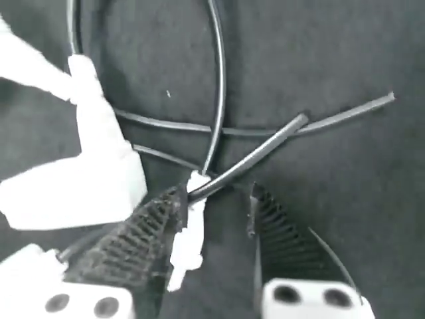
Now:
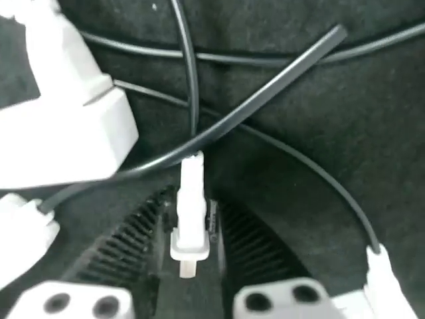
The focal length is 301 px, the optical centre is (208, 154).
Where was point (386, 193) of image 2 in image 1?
[359, 245]
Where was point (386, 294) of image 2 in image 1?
out of view
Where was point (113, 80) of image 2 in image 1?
[133, 145]
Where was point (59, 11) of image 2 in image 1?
[103, 95]
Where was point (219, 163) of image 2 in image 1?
[215, 215]
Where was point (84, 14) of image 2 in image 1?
[118, 98]
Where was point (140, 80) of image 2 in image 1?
[154, 145]
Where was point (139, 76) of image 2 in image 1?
[153, 142]
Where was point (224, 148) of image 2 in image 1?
[219, 202]
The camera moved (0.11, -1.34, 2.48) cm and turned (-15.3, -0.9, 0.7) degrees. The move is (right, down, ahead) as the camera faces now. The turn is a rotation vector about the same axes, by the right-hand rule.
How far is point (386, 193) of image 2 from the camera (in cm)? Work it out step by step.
Match in image 1: (359, 245)
Lens distortion: small
Corrected for the turn = (359, 245) rotated by (15.3, 0.9, -0.7) degrees = (359, 161)
Parallax in y = 161 − 193 = -32 px
Pixels from centre = 161 − 154 = 7 px
Depth = (focal length × move down − pixels from centre × move ahead) / parallax = (301 × (-1.34) − 7 × 2.48) / (-32) = (-403.34 − 17.36) / (-32) = -420.7 / (-32) = 13.1 cm
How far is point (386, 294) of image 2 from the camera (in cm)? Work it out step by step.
Match in image 1: out of view, so can't triangulate
Estimated depth ≈ 13.5 cm
